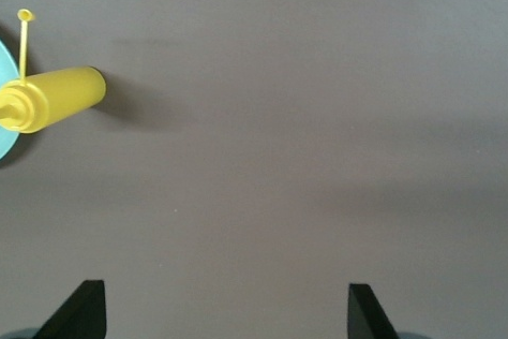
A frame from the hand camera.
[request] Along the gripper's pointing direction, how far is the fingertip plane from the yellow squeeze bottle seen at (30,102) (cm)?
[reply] ~19.4cm
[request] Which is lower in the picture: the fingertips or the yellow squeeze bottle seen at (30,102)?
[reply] the fingertips
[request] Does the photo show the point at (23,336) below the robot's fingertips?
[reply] yes
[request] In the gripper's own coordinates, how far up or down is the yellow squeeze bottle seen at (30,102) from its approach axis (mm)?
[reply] up 71mm
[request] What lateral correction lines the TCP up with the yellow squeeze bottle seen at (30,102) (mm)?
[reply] left 179mm
